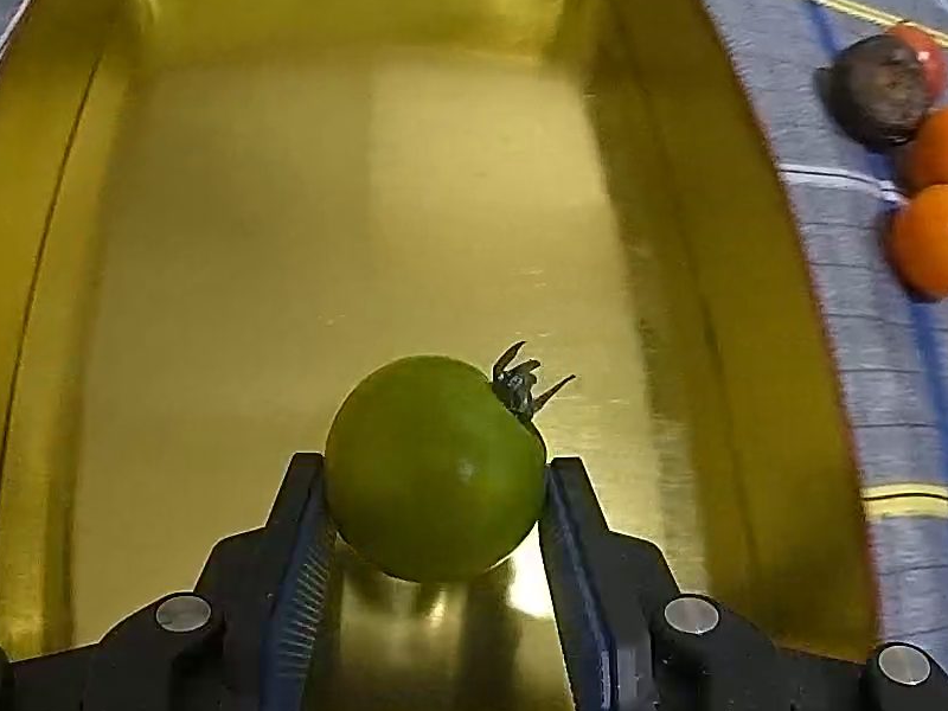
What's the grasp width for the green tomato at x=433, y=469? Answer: 3.4 centimetres
